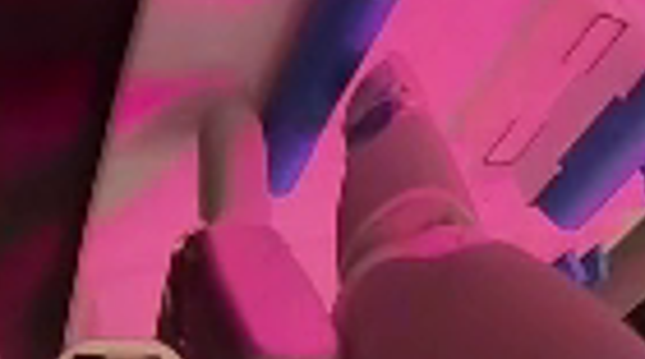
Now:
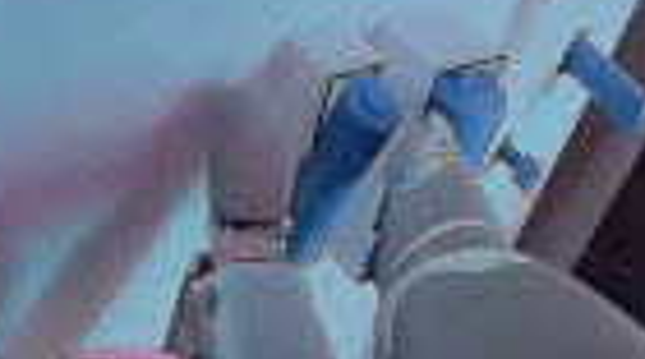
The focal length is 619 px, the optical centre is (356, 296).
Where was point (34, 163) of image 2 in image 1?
out of view
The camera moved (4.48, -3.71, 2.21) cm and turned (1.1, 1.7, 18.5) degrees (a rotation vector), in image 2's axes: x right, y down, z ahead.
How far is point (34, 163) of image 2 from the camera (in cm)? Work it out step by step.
Same point in image 1: out of view, so can't triangulate
Estimated depth ≈ 10.2 cm
